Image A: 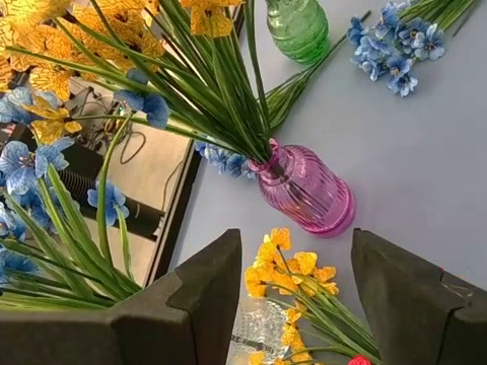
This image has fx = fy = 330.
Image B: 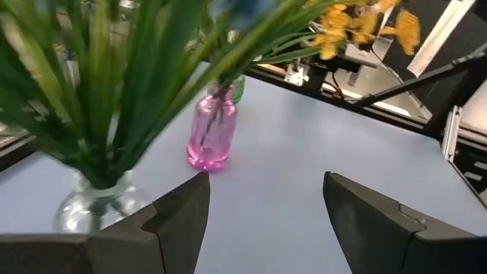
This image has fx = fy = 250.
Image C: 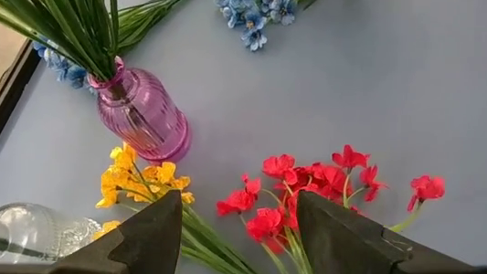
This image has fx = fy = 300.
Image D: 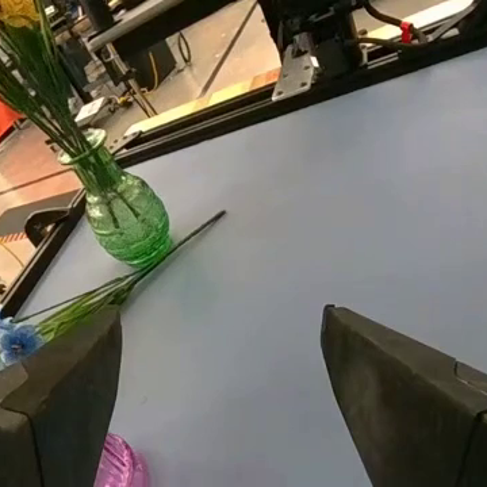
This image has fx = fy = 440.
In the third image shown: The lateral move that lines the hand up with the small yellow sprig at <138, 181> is 3 inches left.
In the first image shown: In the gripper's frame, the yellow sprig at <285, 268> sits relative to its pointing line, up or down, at 5 inches down.
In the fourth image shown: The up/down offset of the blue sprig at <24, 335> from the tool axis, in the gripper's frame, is 5 inches down.
